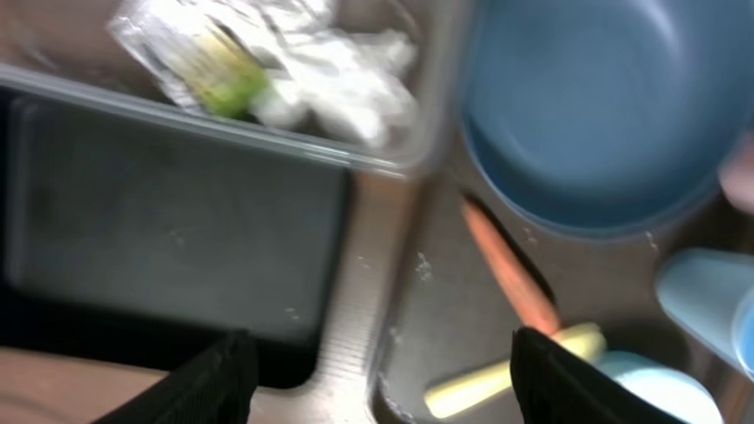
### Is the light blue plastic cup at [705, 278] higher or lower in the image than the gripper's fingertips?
Higher.

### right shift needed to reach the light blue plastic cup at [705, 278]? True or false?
True.

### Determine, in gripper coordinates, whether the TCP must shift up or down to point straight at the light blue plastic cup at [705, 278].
down

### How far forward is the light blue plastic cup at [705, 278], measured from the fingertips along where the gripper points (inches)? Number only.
6.1

